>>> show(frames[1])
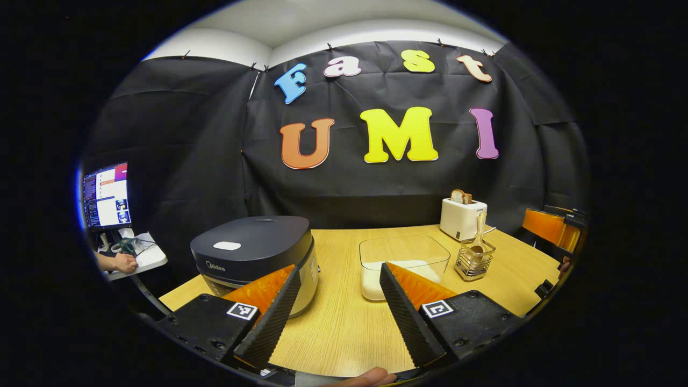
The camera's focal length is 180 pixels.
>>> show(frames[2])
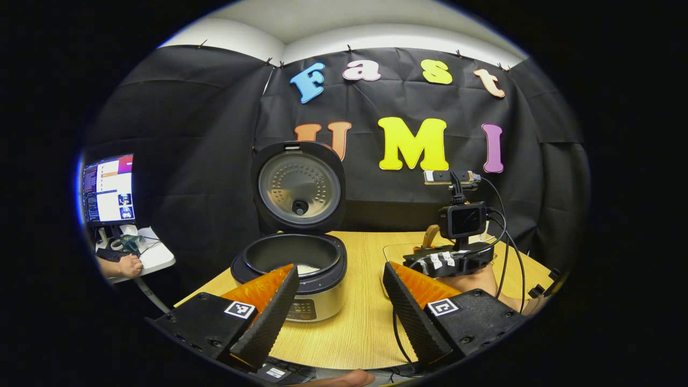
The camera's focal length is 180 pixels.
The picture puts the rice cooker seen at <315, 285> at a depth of 20 centimetres.
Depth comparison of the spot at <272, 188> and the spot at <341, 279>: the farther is the spot at <272, 188>.
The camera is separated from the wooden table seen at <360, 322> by 24 centimetres.
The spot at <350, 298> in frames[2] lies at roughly 32 centimetres from the camera.
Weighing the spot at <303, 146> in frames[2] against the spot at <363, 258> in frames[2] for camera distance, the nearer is the spot at <303, 146> in frames[2].
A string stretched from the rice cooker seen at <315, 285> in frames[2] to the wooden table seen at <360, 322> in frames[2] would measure 16 centimetres.
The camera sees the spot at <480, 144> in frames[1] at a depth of 54 centimetres.
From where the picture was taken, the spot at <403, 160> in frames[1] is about 69 centimetres away.
